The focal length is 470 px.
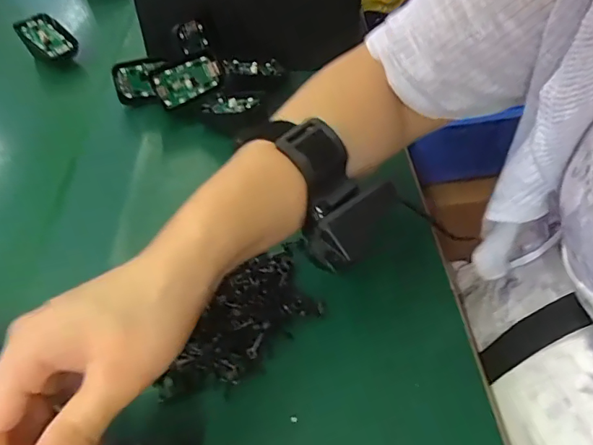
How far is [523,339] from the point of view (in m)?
0.308

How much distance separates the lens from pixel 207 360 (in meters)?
0.290

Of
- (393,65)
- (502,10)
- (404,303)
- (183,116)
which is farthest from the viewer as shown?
(183,116)

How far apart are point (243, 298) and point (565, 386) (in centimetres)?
20.4

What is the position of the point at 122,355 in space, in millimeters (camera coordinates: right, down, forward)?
(-73, 56, 198)

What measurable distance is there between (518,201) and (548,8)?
0.108m

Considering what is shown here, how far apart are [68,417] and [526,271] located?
1.001 ft

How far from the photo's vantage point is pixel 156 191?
46.6cm

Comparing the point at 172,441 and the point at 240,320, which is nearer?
the point at 172,441

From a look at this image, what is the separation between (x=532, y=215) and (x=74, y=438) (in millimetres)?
270

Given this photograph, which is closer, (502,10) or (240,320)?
(502,10)

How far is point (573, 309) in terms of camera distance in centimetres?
29.1

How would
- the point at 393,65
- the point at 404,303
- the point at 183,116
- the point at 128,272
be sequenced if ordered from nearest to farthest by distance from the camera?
the point at 128,272, the point at 393,65, the point at 404,303, the point at 183,116

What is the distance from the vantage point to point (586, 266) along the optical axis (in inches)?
8.76

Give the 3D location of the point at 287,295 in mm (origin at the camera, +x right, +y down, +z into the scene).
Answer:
(-6, 50, 325)

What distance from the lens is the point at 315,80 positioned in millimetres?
310

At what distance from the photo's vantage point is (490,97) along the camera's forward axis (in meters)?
0.292

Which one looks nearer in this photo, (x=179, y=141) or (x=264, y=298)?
(x=264, y=298)

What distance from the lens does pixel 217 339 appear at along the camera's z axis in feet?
0.979

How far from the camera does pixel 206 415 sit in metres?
0.272

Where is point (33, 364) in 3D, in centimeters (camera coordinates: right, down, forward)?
(-10.9, 5.9, 19.5)

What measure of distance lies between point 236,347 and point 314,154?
0.130m

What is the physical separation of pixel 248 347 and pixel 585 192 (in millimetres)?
205
